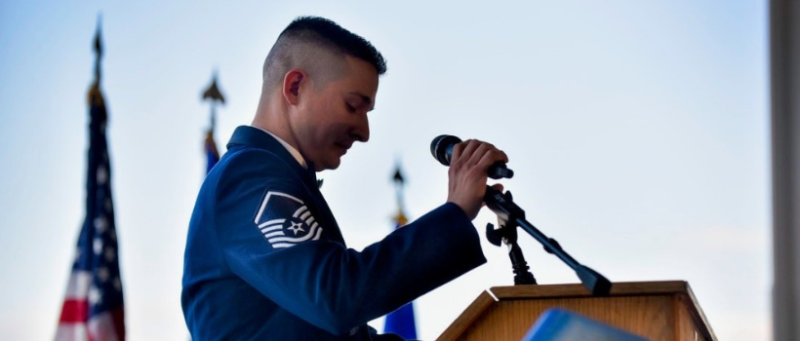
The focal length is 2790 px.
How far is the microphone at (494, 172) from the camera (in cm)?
486.1
